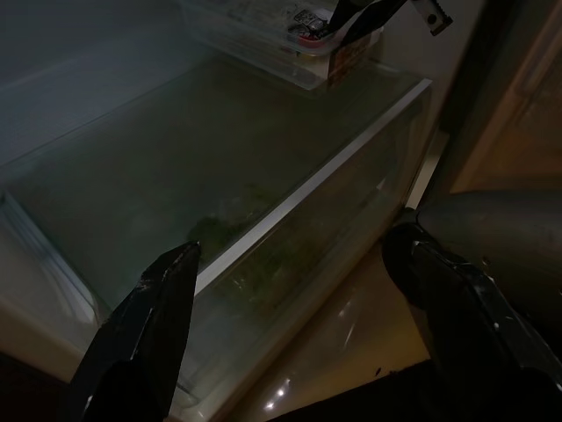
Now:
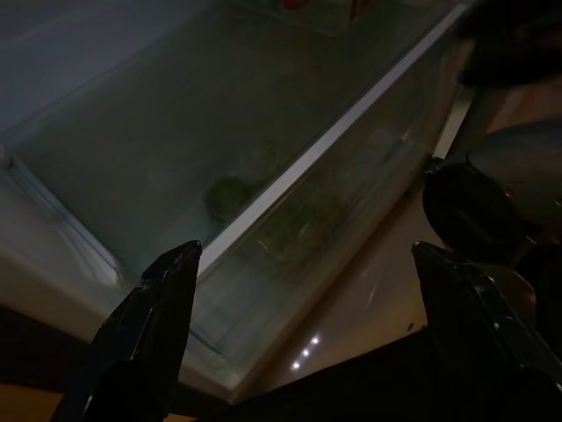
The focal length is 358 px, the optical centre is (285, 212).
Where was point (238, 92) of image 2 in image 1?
[223, 142]
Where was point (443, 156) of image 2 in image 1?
[414, 207]
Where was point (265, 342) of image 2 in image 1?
[235, 381]
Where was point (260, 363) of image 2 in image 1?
[228, 403]
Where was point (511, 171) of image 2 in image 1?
[457, 234]
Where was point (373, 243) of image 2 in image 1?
[346, 287]
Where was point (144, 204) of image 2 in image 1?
[126, 243]
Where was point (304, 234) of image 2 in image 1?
[278, 276]
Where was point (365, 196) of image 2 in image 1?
[339, 242]
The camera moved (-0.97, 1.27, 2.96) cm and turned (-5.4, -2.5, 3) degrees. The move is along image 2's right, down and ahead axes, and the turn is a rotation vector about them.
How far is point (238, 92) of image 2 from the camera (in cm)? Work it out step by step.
Same point in image 1: (223, 142)
Lens distortion: small
Without the rotation = (223, 142) rotated by (5.4, 2.5, -3) degrees = (233, 110)
Shift in y = 110 - 92 = 18 px
Pixels from centre = 110 - 212 = -102 px
Depth = (focal length * move down - pixels from centre * move ahead) / shift = (358 * 1.27 - (-102) * 2.96) / 18 = (454.66 - (-301.92)) / 18 = 756.58 / 18 = 42.0 cm
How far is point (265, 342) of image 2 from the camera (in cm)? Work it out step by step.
Same point in image 1: (235, 381)
Lens distortion: small
Without the rotation = (235, 381) rotated by (5.4, 2.5, -3) degrees = (260, 343)
Shift in x = 260 - 265 = -5 px, too small to triangulate
Depth by eye ≈ 49.5 cm
